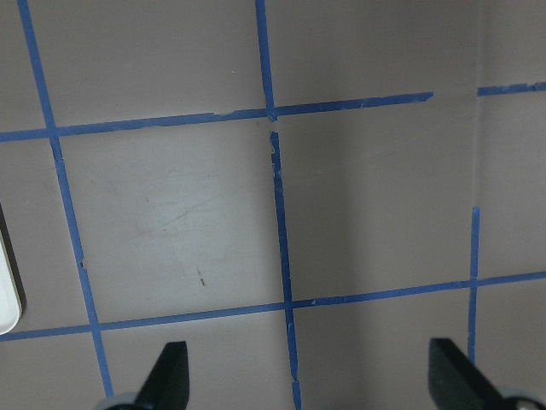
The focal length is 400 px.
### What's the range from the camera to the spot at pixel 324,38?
42.6 cm.

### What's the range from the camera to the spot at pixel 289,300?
50.1 cm.

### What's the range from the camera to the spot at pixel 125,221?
46.1 cm.

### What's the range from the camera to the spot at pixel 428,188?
47.7 cm.

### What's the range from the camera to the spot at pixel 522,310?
52.9 cm.

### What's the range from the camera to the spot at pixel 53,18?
40.3 cm.

